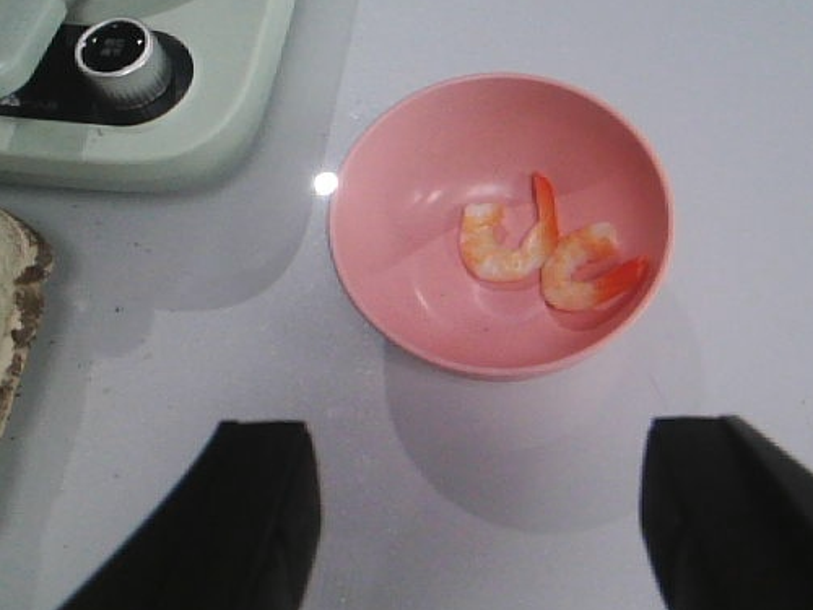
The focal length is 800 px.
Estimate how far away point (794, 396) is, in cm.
33.7
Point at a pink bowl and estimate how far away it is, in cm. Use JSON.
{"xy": [464, 142], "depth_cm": 35.5}
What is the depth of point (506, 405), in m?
0.340
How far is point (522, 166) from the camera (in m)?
0.366
